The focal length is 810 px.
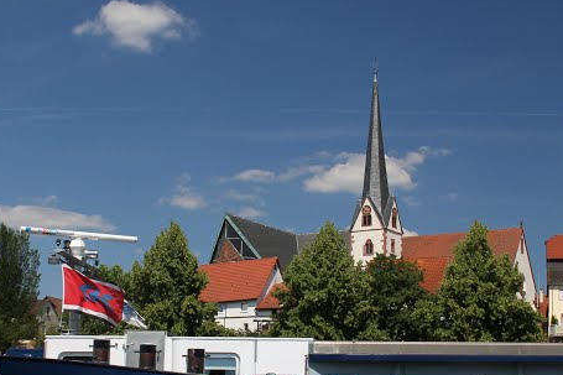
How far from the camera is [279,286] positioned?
43.2 meters

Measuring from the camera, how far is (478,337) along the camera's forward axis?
38.7 meters

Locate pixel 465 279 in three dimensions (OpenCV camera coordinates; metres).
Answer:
(9.07, 4.55, 39.87)

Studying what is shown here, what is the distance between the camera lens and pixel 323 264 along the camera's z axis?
134 feet

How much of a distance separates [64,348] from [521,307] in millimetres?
27848

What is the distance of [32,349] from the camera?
18686 mm

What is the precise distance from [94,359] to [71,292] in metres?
1.65

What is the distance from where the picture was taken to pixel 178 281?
141ft

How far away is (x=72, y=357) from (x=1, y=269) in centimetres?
5247

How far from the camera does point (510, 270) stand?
4048 centimetres

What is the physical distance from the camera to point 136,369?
13398mm

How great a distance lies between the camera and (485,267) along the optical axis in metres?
40.1

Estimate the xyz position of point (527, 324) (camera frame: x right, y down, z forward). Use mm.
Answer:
(11980, 6722, 39256)

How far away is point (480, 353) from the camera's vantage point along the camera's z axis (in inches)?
625

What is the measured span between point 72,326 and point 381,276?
29.8 metres

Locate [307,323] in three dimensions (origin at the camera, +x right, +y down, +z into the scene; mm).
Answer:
(1329, 6988, 40983)
